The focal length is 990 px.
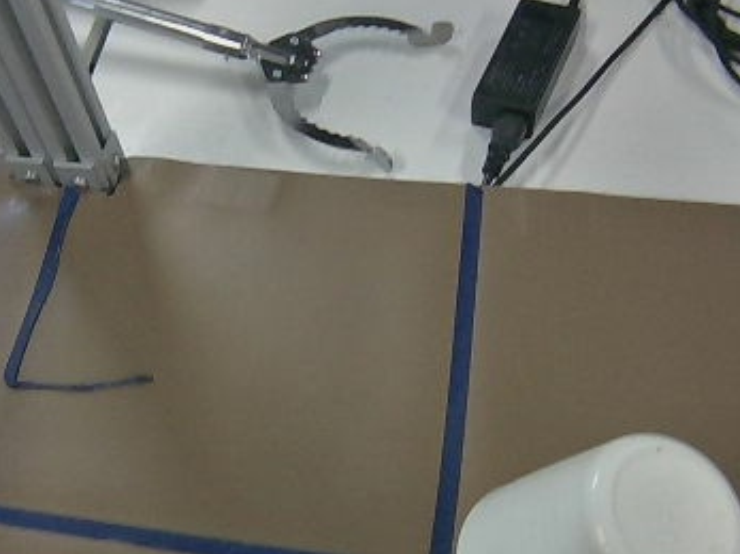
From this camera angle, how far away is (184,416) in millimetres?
499

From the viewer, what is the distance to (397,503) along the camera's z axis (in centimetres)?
46.9

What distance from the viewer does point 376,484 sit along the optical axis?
0.474 m

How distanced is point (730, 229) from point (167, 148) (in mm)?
365

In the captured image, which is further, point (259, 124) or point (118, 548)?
point (259, 124)

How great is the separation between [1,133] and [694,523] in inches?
16.50

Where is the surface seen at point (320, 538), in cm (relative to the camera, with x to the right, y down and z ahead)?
(-2.3, 12.4, 46.2)

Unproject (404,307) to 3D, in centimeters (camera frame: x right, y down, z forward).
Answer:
(1.8, 1.6, 52.4)

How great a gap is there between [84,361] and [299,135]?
24.1cm

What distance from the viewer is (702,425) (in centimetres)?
48.1

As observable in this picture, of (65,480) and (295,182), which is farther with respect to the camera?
(295,182)

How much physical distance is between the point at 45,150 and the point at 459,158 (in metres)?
0.263

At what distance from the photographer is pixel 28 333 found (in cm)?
53.1

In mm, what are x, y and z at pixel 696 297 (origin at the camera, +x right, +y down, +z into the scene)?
(165, 11, 517)

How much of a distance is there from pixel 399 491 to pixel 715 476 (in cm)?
18.6

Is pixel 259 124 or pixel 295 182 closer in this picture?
pixel 295 182

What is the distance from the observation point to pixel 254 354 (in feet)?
1.690

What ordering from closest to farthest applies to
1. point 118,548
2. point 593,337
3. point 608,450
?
point 608,450 < point 118,548 < point 593,337

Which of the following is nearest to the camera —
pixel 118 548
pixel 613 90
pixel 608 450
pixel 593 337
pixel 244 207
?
pixel 608 450

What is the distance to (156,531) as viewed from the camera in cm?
46.8

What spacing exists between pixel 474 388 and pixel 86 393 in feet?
0.660

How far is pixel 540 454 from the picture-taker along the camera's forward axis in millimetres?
478

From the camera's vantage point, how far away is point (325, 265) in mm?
542
